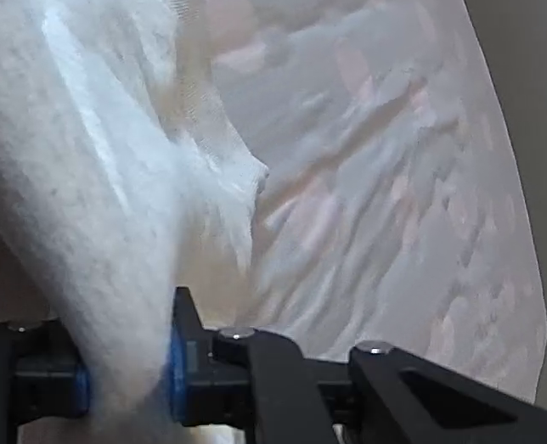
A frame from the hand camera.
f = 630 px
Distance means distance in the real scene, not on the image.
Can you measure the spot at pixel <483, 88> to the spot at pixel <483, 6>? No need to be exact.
84 cm
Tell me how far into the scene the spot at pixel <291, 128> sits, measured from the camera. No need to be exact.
48 cm
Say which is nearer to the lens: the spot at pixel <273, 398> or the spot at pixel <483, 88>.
the spot at pixel <273, 398>
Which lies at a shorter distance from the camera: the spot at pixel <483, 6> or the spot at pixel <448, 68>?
the spot at pixel <448, 68>
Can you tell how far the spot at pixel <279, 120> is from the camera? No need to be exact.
47 cm
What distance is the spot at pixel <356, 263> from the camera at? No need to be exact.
51 cm
